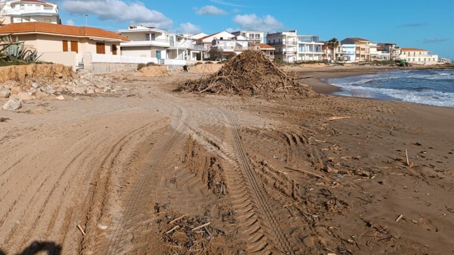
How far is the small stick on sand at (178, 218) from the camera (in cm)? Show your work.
Opposite edges: (168, 223), (186, 214)
Physical size ≈ 20.4 cm
Size in pixels = √((186 − 168)² + (223 − 214)²) = 20 px
Focal length ≈ 330 px
Depth = focal length × physical size / size in pixels = 330 × 20.4 / 20 = 336.6 cm
